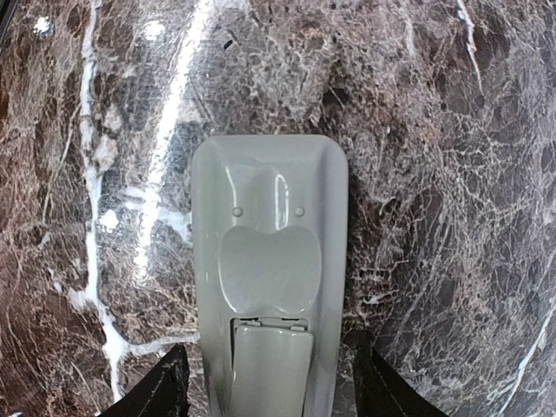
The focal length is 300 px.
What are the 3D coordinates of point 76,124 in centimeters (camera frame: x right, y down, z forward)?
(-8.1, -3.5, 10.3)

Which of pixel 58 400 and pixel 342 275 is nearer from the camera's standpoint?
pixel 342 275

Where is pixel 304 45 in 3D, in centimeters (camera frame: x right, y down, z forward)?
(1.3, -6.1, 9.9)

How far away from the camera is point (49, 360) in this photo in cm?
11.4

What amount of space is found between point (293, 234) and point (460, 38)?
0.369ft

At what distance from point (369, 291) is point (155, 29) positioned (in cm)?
13.4

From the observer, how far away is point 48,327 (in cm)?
11.2

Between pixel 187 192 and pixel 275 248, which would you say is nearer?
pixel 275 248

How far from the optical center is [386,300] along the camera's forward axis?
10.7 cm

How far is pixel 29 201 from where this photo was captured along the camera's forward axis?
107 mm

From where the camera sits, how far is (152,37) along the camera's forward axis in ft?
0.327

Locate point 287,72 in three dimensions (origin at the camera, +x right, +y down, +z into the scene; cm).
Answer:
(0.6, -5.0, 10.0)

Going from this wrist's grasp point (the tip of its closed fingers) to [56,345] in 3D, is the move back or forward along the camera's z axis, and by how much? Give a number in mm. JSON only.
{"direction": "forward", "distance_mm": 20}

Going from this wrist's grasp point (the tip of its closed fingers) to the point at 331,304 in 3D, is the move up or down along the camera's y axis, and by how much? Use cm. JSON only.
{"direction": "up", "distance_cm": 2.2}

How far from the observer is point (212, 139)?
86 millimetres

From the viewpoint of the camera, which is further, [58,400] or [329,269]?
[58,400]

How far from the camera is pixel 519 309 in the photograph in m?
0.107

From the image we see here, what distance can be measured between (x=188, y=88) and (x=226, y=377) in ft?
0.341

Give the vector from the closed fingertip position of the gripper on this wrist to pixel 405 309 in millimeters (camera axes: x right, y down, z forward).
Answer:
(55, -11, 14)

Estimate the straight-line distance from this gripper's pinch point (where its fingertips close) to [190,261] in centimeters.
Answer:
4.6

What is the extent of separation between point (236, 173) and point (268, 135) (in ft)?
0.048

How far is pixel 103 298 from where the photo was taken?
11.0cm

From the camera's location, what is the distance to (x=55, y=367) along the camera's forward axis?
0.115m

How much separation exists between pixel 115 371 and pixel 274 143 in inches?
4.91

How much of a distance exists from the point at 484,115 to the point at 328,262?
9.3 centimetres
